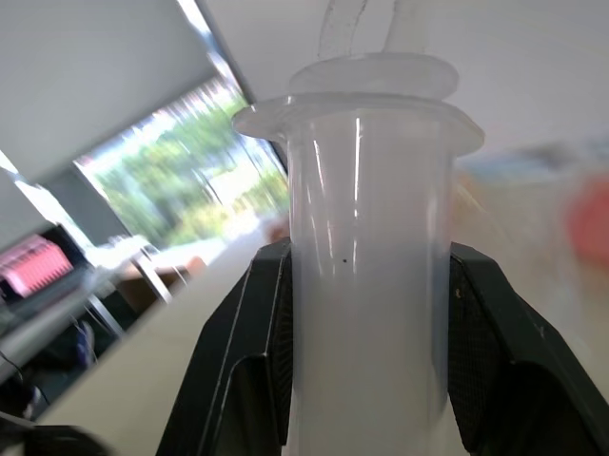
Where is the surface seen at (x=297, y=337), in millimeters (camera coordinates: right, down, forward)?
(0, 25, 85)

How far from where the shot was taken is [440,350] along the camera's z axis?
79mm

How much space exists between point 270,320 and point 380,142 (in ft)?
0.136

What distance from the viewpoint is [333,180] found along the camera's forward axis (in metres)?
0.078

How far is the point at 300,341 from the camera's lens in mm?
85

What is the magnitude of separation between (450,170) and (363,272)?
1.24 inches

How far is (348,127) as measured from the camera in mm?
77

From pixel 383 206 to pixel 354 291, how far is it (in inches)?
0.73

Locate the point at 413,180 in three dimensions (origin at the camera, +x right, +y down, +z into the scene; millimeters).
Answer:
(24, -10, 78)

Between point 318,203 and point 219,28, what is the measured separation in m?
0.847

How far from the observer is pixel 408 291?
0.077 m

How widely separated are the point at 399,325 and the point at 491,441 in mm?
25

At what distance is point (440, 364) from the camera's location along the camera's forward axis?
7.9cm

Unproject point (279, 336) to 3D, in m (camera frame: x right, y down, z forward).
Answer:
(-0.004, 0.021, 0.071)

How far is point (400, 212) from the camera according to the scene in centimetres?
7.7

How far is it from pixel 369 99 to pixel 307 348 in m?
0.055

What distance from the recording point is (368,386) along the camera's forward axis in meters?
0.079

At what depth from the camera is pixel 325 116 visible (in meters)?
0.078
